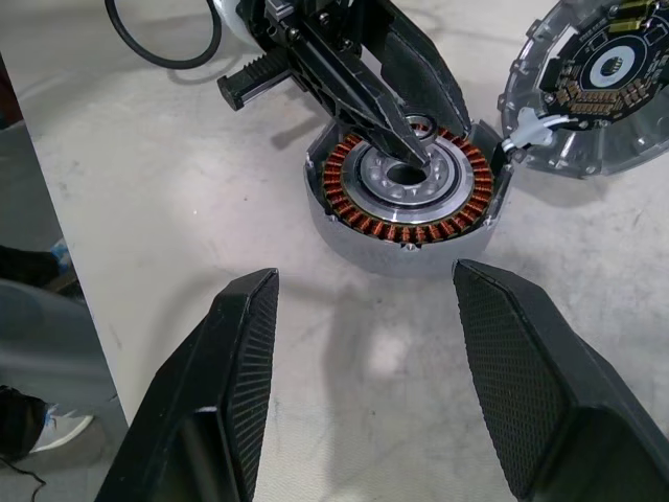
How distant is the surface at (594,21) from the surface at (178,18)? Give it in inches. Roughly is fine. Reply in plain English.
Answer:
The 3D distance between the surface at (178,18) and the surface at (594,21) comes to 12 in.
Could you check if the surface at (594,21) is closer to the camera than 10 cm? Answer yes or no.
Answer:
no
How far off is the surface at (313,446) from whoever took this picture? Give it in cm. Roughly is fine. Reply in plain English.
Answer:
The surface at (313,446) appears at a camera distance of 15 cm.
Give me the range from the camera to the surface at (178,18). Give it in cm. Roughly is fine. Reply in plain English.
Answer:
Looking through the camera, the surface at (178,18) is about 33 cm away.
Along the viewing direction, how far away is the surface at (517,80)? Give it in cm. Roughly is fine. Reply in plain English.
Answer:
The surface at (517,80) appears at a camera distance of 19 cm.
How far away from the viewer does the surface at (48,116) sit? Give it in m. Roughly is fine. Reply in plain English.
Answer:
The depth of the surface at (48,116) is 0.27 m.
